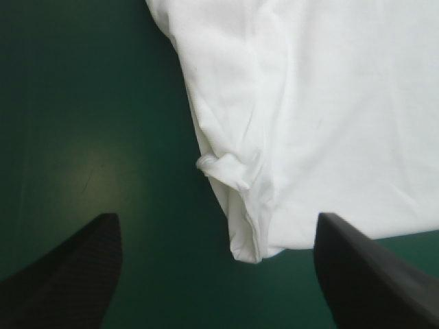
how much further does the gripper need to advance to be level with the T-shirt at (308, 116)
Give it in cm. I'd say 15.6 cm.
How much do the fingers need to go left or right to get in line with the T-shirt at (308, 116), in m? It comes to 0.072 m to the right.
